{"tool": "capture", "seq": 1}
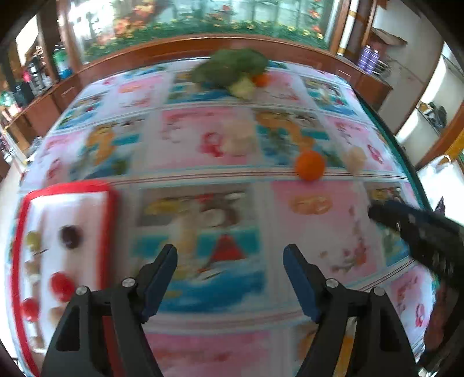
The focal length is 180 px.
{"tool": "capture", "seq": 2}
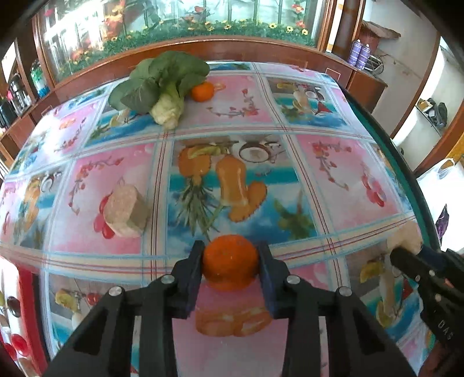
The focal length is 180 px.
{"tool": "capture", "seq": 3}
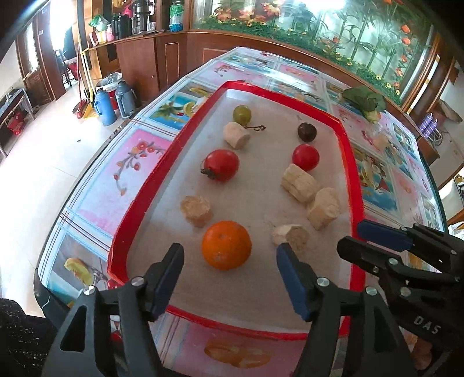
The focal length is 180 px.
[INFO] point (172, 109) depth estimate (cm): 21.8
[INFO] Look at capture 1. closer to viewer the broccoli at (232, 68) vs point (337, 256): point (337, 256)
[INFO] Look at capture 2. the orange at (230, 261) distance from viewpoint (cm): 9.6
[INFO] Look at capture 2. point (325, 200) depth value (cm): 15.3
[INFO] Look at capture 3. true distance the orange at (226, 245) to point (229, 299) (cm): 4.9
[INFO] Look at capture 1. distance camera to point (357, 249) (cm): 15.7
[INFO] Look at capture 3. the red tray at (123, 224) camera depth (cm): 11.5
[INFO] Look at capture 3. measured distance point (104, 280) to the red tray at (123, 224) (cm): 5.9
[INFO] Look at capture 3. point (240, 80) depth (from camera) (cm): 30.3
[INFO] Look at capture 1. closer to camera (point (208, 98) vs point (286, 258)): point (286, 258)
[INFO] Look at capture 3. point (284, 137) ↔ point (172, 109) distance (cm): 16.0
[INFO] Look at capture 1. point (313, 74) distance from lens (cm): 33.1
